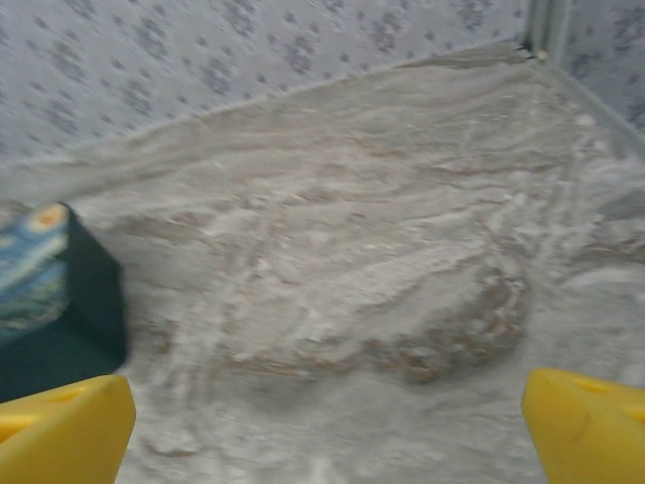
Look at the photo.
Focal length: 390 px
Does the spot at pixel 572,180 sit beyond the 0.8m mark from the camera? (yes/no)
no
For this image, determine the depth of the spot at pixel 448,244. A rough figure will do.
~0.30m
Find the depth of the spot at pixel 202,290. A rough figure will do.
~0.32m
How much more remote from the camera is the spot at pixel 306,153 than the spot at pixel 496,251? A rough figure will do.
~0.14m
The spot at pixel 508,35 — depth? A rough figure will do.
~0.53m
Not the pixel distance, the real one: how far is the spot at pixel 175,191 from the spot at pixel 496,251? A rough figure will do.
~0.33m
